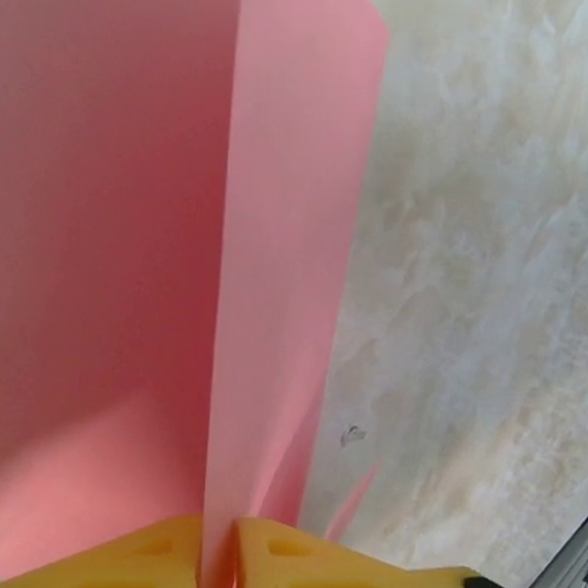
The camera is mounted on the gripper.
1. How far the fingers are from the pink paper @ x=313, y=38?
A) 5.8 centimeters
B) 9.8 centimeters
B)
